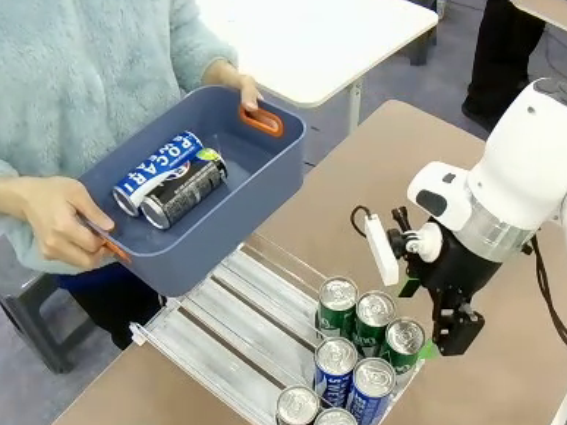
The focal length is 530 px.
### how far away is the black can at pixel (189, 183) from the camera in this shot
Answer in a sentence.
The camera sees the black can at pixel (189, 183) at a depth of 647 millimeters.

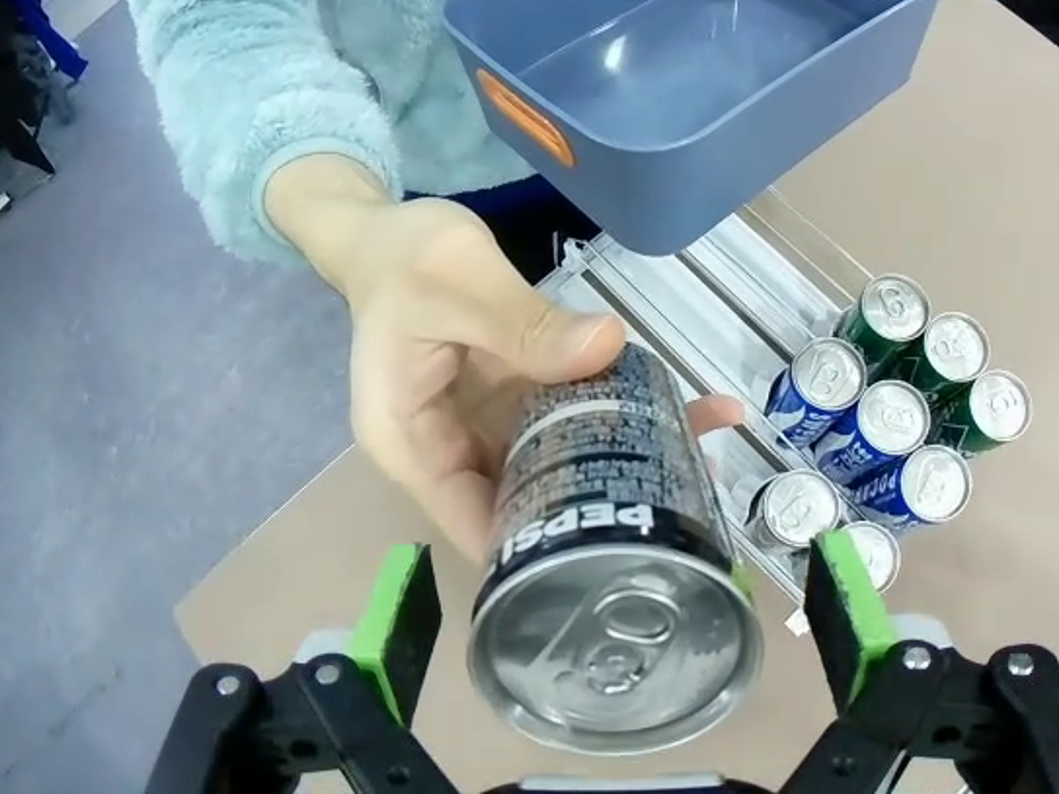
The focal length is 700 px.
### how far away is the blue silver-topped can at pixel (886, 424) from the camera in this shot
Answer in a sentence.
The camera sees the blue silver-topped can at pixel (886, 424) at a depth of 445 millimeters.

